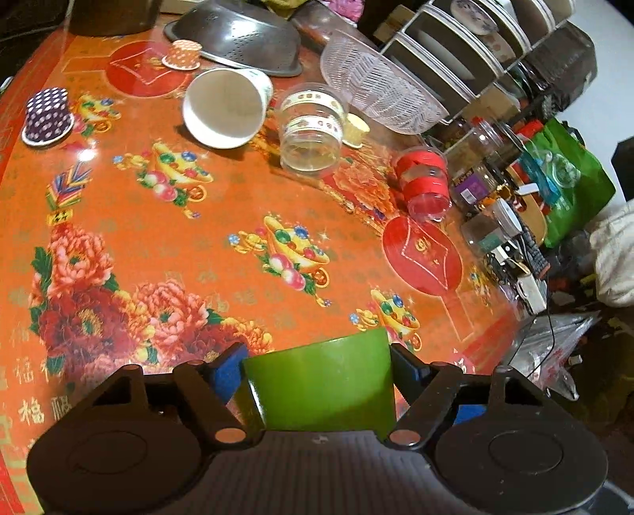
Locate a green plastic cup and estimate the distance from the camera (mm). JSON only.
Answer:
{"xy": [321, 388], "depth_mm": 109}

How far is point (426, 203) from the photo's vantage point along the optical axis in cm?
32.2

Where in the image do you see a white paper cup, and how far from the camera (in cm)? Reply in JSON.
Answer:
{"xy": [225, 106], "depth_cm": 19.8}

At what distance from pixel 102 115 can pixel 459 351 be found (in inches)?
16.71

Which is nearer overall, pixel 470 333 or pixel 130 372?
pixel 130 372

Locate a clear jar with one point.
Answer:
(311, 132)

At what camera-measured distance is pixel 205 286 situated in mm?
173

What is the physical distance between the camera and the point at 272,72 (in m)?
0.354

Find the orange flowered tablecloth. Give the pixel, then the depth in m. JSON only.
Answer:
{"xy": [237, 221], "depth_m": 0.208}

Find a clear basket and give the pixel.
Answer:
(377, 94)

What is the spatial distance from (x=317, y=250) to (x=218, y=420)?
18.5 cm

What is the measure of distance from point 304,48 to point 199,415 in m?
0.713

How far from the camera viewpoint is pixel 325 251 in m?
0.243

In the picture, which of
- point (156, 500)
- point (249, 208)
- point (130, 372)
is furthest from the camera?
point (249, 208)

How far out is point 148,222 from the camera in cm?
16.7

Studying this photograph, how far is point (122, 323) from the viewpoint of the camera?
0.134 m

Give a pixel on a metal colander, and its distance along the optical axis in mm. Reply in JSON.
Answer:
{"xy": [237, 35], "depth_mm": 295}

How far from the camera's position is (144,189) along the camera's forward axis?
0.175 metres

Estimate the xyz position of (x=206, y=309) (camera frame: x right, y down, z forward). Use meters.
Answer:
(-0.066, 0.018, 0.167)

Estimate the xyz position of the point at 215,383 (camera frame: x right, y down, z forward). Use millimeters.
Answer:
(-40, 41, 106)

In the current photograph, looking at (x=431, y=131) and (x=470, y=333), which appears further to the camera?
(x=431, y=131)

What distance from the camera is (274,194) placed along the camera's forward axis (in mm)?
242

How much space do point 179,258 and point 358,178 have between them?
0.766 feet
